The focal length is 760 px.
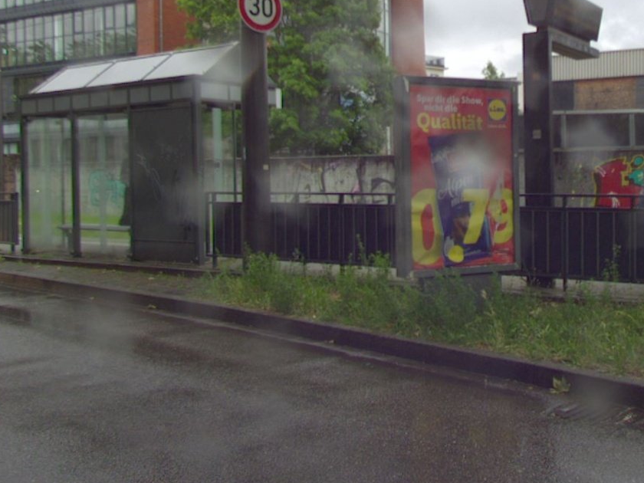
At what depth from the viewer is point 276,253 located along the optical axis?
9919 millimetres

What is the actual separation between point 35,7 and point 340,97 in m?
18.6

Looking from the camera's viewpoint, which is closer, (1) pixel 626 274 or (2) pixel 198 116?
(1) pixel 626 274

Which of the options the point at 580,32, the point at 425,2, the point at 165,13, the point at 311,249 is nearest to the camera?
the point at 425,2

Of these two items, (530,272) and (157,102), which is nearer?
(530,272)

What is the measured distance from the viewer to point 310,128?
3287 cm

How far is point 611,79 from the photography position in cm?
2245

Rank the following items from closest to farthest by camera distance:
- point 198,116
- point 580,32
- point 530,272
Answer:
point 530,272 → point 580,32 → point 198,116

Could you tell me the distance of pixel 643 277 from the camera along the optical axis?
7.14 meters

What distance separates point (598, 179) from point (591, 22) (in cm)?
869

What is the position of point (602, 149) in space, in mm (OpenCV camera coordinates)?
(6355, -1987, 16570)

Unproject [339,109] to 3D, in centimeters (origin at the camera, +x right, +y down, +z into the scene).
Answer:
(78, -558, 3315)

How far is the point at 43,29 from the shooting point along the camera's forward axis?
4284 cm

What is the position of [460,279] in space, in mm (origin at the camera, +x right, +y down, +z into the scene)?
(1271, 341, 6951)

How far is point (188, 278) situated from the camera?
1066cm

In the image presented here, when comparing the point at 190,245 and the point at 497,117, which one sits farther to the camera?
the point at 190,245

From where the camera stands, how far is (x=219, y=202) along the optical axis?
1111 cm

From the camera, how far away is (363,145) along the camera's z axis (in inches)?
1313

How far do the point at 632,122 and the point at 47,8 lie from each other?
3532 centimetres

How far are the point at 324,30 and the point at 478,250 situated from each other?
27.2m

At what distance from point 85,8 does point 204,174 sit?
3338cm

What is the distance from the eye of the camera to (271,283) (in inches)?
330

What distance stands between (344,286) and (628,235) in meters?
3.28
